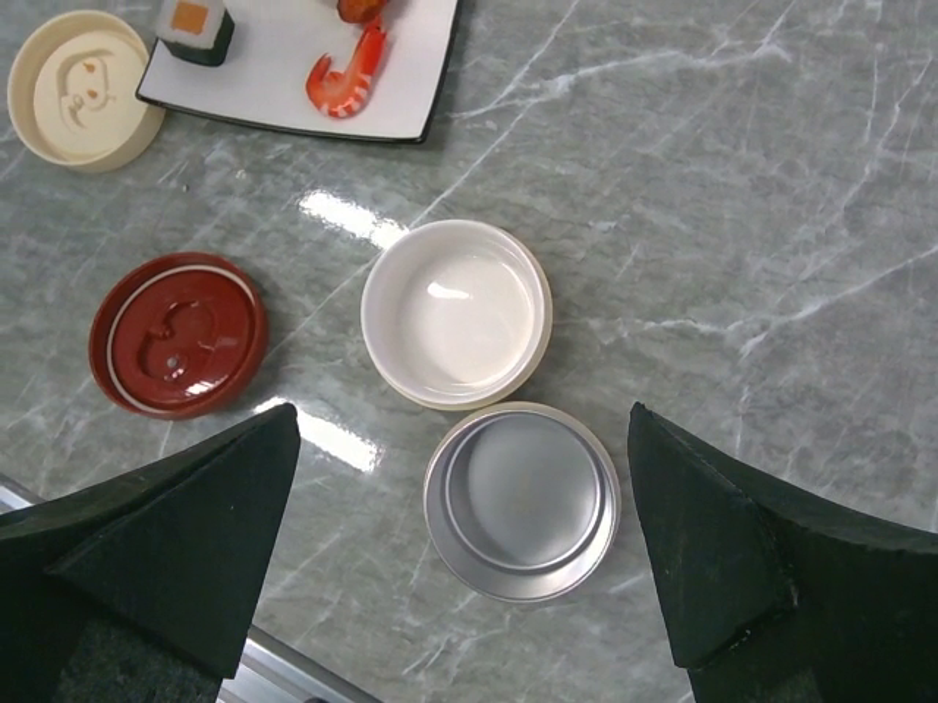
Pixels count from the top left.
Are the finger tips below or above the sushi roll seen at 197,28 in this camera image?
The finger tips appear below the sushi roll seen at 197,28 in the camera image.
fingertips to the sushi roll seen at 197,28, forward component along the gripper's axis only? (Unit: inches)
Looks like 13.3 in.
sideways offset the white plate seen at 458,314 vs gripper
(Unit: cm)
Should be 1.1 cm to the left.
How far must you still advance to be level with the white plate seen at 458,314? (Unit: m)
0.179 m in the pointing direction.
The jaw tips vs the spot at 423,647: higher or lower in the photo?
In the photo, the jaw tips appear higher than the spot at 423,647.
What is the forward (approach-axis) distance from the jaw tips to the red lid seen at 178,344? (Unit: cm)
17.3 cm.
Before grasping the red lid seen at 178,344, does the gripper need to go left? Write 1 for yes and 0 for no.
1
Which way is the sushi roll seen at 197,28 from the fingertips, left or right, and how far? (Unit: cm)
19.2 cm to the left, more or less.
